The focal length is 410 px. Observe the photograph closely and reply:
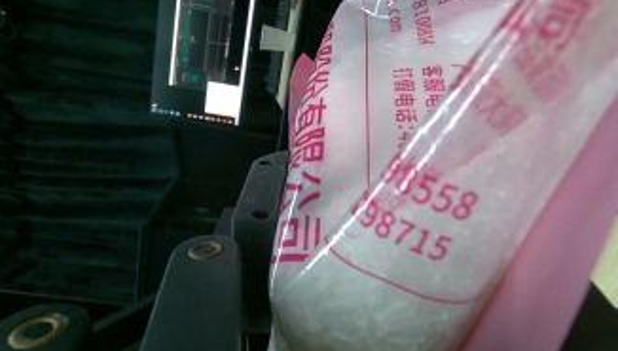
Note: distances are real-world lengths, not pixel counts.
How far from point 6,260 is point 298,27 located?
2206 mm

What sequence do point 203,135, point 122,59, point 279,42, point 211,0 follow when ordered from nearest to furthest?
point 279,42
point 211,0
point 203,135
point 122,59

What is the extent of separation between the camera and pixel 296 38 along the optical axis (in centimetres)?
122.8

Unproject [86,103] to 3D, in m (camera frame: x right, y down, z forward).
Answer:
(-1.113, -0.360, 2.087)

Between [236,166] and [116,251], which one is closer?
[236,166]

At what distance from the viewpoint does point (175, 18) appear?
5.558 feet

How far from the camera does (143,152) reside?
2.140 metres

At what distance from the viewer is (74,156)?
2164mm

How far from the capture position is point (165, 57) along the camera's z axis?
1.728 metres

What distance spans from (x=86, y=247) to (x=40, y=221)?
275mm

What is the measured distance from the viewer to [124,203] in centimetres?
222.1

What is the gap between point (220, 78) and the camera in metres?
1.729

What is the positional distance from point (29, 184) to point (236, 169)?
1.186 m

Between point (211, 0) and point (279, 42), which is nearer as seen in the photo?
point (279, 42)

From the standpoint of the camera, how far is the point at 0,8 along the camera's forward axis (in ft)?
6.458

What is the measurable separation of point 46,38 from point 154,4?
1.849 feet

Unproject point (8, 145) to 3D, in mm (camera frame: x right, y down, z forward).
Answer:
(-1549, -156, 2151)
